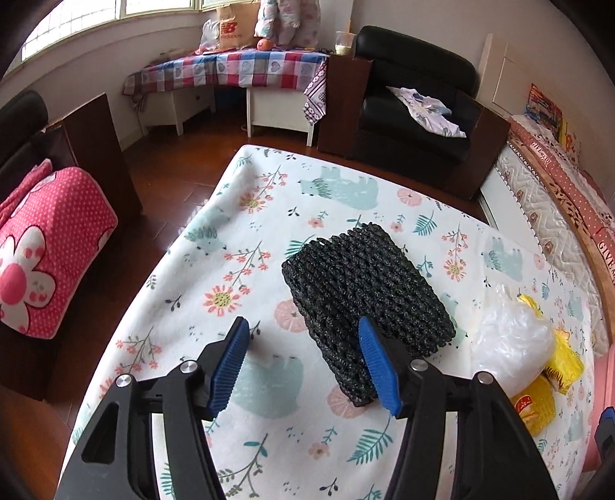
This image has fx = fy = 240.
[request] For this image, is the camera closer to the point at <136, 237> or not, when compared with the point at <422, 170>? Write 1 for yes and 0 for no.
[reply] 1
[request] depth from camera for the point at <256, 185>
Reply in plain English.
[reply] About 7.5 inches from the camera.
[request] What's the range from the camera to the point at <436, 134>? Reply in plain English.
[reply] 33.0 inches from the camera.
[request] Can you see whether the point at <229, 234> or the point at <211, 404> is farther from the camera? Reply in plain English.
[reply] Looks like the point at <229, 234>.
